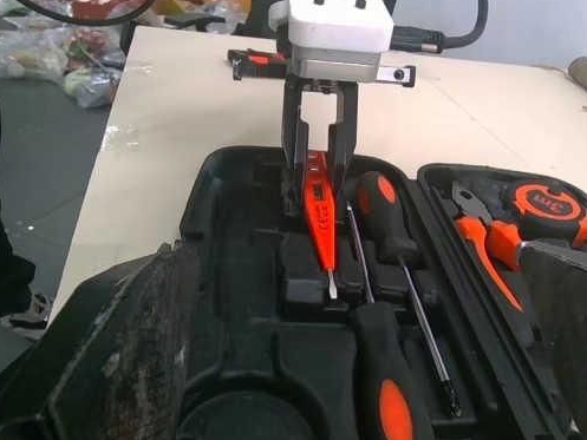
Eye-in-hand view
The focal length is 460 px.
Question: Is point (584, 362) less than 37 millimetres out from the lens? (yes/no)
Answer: no

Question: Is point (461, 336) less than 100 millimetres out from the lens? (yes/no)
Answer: no

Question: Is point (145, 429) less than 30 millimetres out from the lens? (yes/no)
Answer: no

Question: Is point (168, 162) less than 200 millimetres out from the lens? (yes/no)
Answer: no

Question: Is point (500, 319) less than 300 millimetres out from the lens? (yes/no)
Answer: yes

